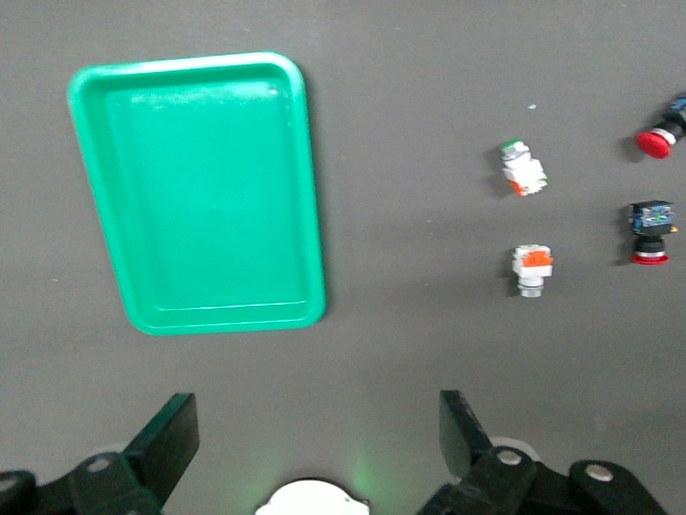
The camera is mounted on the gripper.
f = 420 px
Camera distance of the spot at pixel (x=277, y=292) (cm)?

Around 55.9 cm.

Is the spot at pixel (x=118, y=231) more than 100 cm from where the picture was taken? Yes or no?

No.

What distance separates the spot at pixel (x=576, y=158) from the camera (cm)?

Around 49.8 cm.

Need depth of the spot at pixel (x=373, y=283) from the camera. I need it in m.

Around 0.555 m.

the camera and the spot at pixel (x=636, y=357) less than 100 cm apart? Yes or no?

Yes.

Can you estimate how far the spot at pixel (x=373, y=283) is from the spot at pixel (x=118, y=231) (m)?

Around 0.328 m.

